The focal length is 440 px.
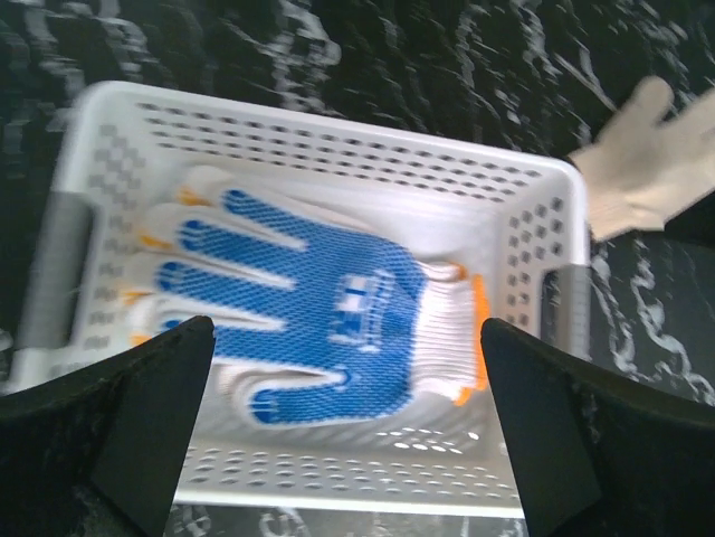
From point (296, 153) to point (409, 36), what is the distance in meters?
0.165

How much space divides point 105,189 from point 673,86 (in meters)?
0.481

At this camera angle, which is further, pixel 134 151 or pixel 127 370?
pixel 134 151

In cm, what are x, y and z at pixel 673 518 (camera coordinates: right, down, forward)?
(4.8, 3.7, 6.5)

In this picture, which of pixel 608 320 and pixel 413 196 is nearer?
pixel 413 196

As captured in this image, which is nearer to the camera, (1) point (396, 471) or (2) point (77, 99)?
(1) point (396, 471)

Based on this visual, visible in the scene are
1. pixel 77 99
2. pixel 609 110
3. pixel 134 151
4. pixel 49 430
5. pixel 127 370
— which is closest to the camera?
pixel 49 430

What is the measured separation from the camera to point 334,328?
28.4 centimetres

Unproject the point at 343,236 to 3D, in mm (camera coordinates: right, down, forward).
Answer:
(-4, -24, 294)

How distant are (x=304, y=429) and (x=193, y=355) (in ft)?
0.625

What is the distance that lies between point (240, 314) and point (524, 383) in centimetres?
20.1

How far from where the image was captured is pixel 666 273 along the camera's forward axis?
1.214ft

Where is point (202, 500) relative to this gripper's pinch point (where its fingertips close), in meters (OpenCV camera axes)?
(-0.070, 0.091, 0.060)

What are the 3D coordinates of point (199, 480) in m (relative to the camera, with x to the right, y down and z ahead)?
(-0.077, 0.108, 0.225)

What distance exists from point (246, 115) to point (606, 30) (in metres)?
0.356

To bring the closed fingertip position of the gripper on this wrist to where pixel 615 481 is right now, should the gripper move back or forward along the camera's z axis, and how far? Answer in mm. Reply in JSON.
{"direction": "back", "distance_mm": 74}

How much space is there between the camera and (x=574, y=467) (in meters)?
0.089

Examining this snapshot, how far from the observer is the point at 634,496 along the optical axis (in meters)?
0.070

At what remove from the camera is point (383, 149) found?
0.883 ft

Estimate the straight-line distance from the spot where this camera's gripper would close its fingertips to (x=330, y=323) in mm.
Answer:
137

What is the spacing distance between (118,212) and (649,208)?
1.336 feet

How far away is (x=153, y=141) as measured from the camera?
0.936ft

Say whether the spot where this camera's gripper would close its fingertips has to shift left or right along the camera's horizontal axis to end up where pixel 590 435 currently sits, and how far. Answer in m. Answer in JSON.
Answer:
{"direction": "right", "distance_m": 0.047}

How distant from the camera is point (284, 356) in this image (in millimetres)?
281

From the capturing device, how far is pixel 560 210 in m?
0.277

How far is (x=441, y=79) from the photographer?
14.25 inches

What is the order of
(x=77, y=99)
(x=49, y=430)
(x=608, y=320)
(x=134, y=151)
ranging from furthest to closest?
(x=608, y=320) > (x=77, y=99) > (x=134, y=151) > (x=49, y=430)
